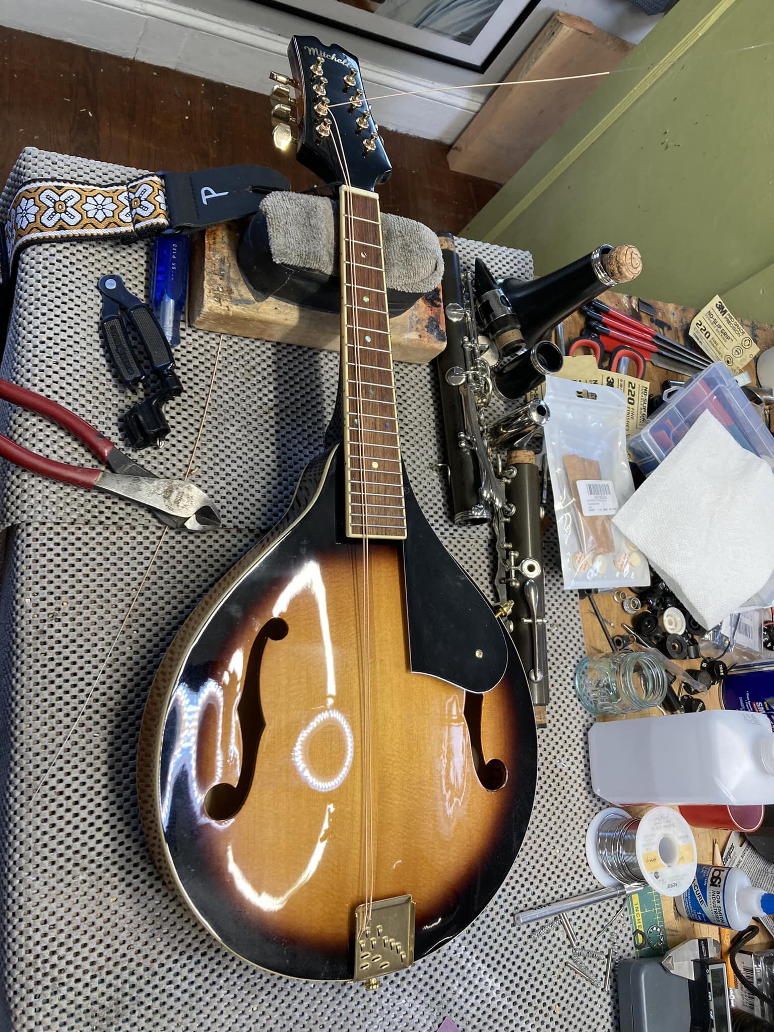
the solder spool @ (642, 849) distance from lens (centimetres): 64
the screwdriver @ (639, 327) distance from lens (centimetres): 85
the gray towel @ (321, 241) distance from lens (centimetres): 60
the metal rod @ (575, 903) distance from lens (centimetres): 65
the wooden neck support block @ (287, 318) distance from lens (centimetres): 64
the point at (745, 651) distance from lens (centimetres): 81
